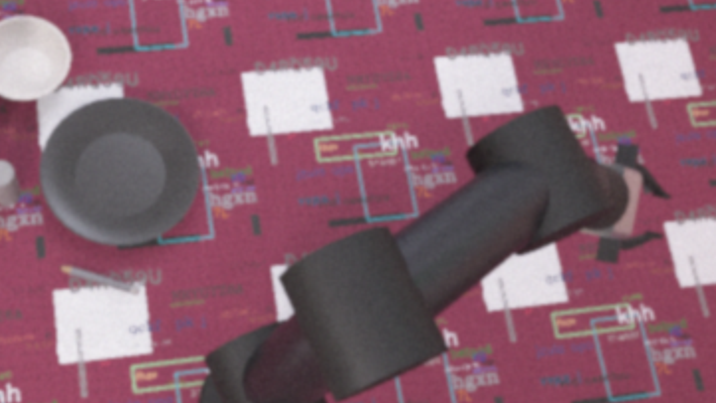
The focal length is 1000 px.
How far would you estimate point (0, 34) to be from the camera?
120.6 cm

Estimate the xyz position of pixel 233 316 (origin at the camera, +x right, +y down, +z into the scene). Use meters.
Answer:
(-0.149, 0.137, 1.173)

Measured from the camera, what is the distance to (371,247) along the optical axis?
0.754 m

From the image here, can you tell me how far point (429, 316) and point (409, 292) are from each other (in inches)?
1.02

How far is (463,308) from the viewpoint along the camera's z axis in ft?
4.055

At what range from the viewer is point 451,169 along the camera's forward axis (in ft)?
4.248

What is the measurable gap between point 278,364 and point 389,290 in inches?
6.54

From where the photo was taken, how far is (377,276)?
0.744 meters

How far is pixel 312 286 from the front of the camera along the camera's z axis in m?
0.747

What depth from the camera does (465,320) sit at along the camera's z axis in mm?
1231

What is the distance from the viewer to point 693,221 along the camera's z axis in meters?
1.340

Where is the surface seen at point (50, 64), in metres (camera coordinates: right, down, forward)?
(-0.385, -0.171, 1.226)

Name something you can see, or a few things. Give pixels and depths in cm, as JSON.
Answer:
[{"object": "bowl", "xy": [22, 58], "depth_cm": 122.1}, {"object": "cylinder", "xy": [2, 183], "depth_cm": 109.6}]
